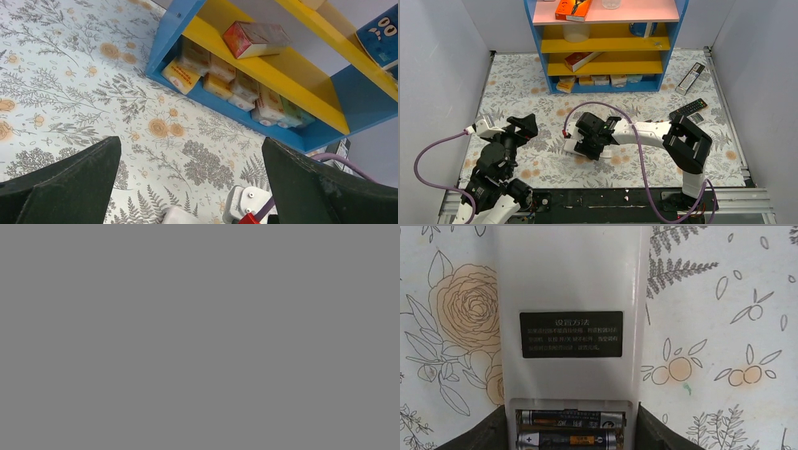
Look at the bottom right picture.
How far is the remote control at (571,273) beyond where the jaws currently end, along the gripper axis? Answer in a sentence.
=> That'd be 1.3 cm.
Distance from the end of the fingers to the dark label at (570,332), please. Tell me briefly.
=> Around 4.9 cm to the dark label at (570,332).
